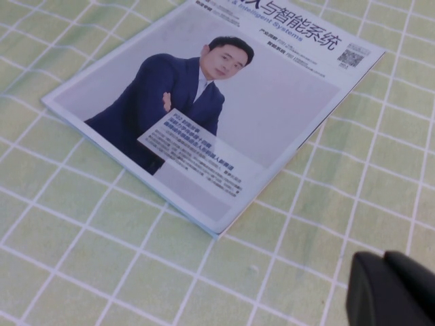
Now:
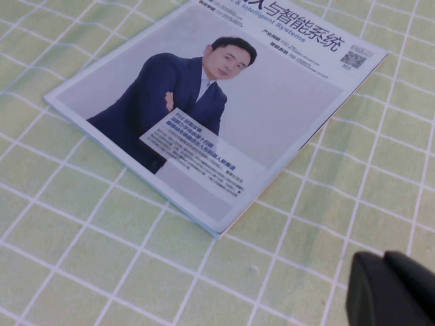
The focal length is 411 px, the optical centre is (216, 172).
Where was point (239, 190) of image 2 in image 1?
[237, 190]
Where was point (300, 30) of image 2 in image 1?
[297, 29]
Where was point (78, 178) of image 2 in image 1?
[76, 181]
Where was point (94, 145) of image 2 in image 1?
[92, 146]
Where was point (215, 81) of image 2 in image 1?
[212, 81]
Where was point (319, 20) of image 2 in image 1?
[316, 19]
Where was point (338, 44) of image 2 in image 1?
[335, 43]
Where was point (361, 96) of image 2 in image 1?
[358, 94]
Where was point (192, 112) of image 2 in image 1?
[189, 112]
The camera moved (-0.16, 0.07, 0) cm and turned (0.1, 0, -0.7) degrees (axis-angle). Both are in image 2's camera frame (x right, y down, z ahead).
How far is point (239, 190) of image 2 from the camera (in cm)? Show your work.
Same point in image 1: (237, 190)
Lens distortion: small
Without the rotation = (237, 190) rotated by (-0.1, 0, 0.7) degrees = (237, 191)
Parallax in x = 237 - 239 = -2 px, too small to triangulate
Depth by eye ≈ 35.2 cm
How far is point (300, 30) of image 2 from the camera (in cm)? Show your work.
Same point in image 1: (297, 29)
Lens distortion: small
Without the rotation = (297, 29) rotated by (-0.1, 0, 0.7) degrees = (299, 31)
Parallax in x = 299 - 300 = -1 px, too small to triangulate
Depth by eye ≈ 46.8 cm
